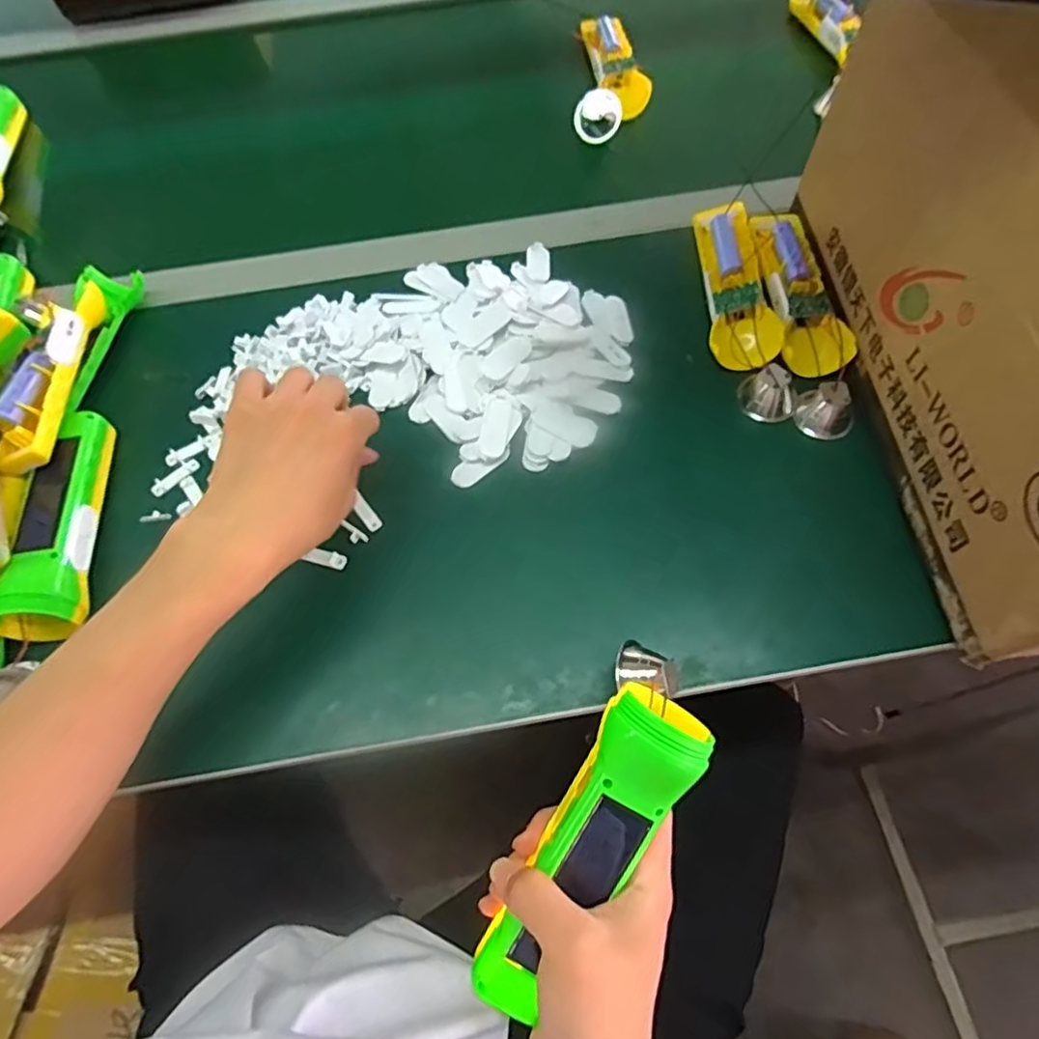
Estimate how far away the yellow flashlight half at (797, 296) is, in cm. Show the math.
Edge pixels: (786, 214), (825, 377)
Real span ≈ 13.4 cm
Apparent span = sqrt((825 - 786)^2 + (377 - 214)^2) = 168 px
Focal length ≈ 620 px
Depth = focal length * real span / apparent span = 620 * 13.4 / 168 = 49.5 cm
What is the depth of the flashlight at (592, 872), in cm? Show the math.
Edge pixels: (678, 704), (481, 1001)
Real span ≈ 17.2 cm
Apparent span = sqrt((678 - 481)^2 + (1001 - 704)^2) = 356 px
Depth = focal length * real span / apparent span = 620 * 17.2 / 356 = 30.0 cm
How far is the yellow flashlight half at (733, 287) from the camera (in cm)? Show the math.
Edge pixels: (708, 210), (757, 369)
Real span ≈ 13.6 cm
Apparent span = sqrt((757 - 708)^2 + (369 - 210)^2) = 166 px
Depth = focal length * real span / apparent span = 620 * 13.6 / 166 = 50.8 cm
